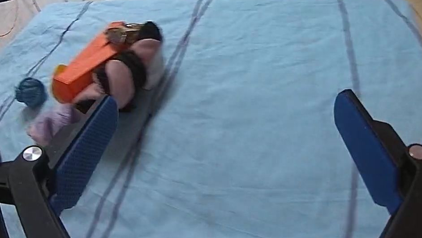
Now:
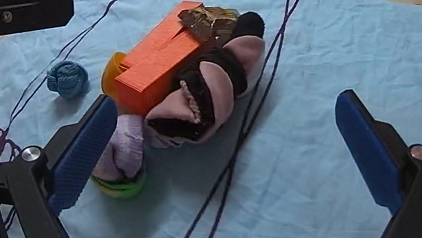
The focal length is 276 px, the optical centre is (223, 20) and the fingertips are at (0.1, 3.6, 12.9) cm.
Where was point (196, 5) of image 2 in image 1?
[119, 24]
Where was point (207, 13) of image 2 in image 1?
[124, 28]
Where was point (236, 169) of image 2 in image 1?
[143, 141]
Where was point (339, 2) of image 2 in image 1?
[239, 5]
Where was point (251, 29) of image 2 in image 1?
[148, 34]
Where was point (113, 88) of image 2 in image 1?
[56, 89]
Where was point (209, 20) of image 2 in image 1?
[123, 32]
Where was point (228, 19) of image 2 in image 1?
[136, 30]
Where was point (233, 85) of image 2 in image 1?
[132, 76]
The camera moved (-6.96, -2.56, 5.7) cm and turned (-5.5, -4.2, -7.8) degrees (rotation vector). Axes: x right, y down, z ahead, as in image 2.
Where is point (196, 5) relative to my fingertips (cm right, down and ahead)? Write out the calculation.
Same point in image 1: (119, 24)
Lens distortion: too large to triangulate
Depth ≈ 24.6 cm
Right of the camera = (x - centre x) * depth / focal length = (196 - 223) * 24.6 / 276 = -2.4 cm
Down from the camera = (y - centre y) * depth / focal length = (5 - 20) * 24.6 / 276 = -1.3 cm
From the fingertips = (right, down, depth) - fingertips = (-2.4, -1.3, 24.6) - (0.1, 3.6, 12.9) = (-2.5, -4.9, 11.7) cm
Is that point where the fingertips would close? no
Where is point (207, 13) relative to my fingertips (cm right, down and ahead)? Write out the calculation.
Same point in image 1: (124, 28)
Lens distortion: too large to triangulate
Depth ≈ 22.6 cm
Right of the camera = (x - centre x) * depth / focal length = (207 - 223) * 22.6 / 276 = -1.3 cm
Down from the camera = (y - centre y) * depth / focal length = (13 - 20) * 22.6 / 276 = -0.6 cm
From the fingertips = (right, down, depth) - fingertips = (-1.3, -0.6, 22.6) - (0.1, 3.6, 12.9) = (-1.4, -4.2, 9.7) cm
Is that point where the fingertips would close? no
